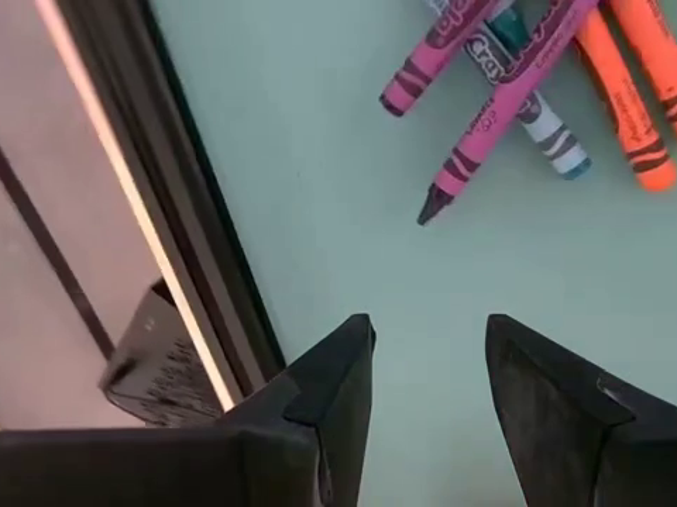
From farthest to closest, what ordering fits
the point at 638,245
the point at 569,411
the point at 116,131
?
the point at 116,131
the point at 638,245
the point at 569,411

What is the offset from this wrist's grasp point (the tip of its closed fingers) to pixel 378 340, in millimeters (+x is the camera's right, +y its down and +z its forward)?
(-7, 10, 52)

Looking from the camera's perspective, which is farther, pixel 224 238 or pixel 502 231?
pixel 224 238

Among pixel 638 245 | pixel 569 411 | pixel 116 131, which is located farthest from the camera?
pixel 116 131

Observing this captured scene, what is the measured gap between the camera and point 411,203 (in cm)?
13.5

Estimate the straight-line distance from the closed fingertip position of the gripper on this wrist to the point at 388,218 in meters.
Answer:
0.045

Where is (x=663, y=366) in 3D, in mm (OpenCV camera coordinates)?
(97, 34, 126)

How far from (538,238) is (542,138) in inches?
1.12

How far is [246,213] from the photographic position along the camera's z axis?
0.158 m

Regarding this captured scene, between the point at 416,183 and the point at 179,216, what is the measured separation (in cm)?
7.9

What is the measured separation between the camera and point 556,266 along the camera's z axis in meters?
0.126

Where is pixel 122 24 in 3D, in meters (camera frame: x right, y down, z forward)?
(-0.060, -0.064, 0.133)

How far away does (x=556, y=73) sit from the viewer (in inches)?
4.24

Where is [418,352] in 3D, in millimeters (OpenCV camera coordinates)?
(28, 34, 156)

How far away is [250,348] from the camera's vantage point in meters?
0.173

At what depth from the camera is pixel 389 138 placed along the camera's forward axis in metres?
0.129

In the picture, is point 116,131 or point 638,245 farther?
point 116,131

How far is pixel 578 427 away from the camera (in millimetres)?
60

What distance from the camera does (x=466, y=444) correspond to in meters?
0.165

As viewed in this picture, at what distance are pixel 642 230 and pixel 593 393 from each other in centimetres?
7.2

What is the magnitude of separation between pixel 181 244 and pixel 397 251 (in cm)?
7.4

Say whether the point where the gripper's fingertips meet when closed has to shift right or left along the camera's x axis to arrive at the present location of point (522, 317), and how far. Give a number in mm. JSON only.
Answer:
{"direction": "right", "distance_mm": 35}

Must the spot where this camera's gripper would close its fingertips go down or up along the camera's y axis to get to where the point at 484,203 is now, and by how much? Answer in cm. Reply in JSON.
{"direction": "up", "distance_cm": 3.4}

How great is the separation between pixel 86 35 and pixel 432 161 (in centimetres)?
10.4

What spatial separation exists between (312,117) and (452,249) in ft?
0.187

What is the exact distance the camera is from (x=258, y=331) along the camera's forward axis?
0.174 meters
